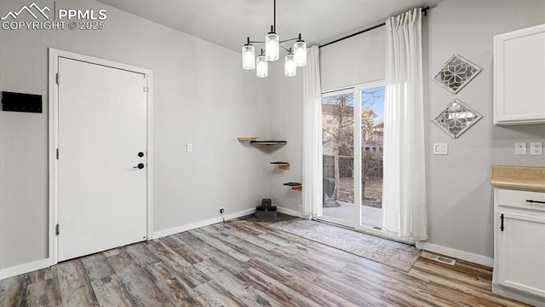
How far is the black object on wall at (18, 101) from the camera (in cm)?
228.9
